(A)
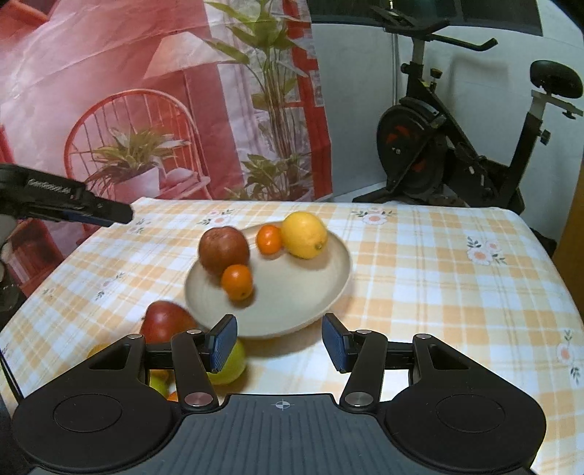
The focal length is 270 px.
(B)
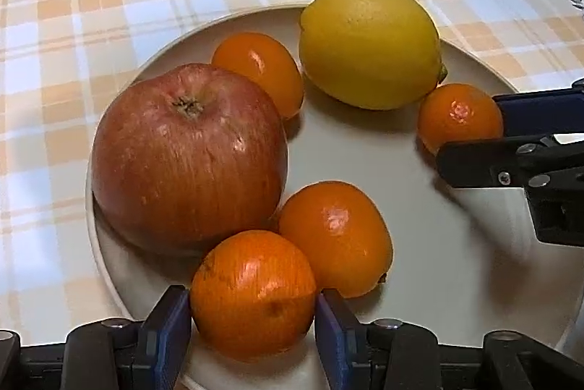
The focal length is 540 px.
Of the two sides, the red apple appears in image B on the left.
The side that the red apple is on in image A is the left.
